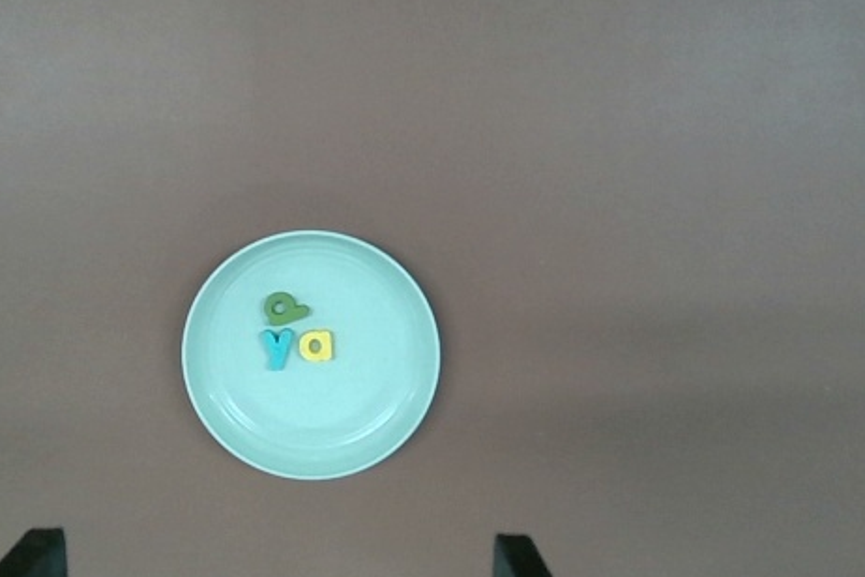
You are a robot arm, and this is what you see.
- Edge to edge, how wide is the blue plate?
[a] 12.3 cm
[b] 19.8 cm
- b
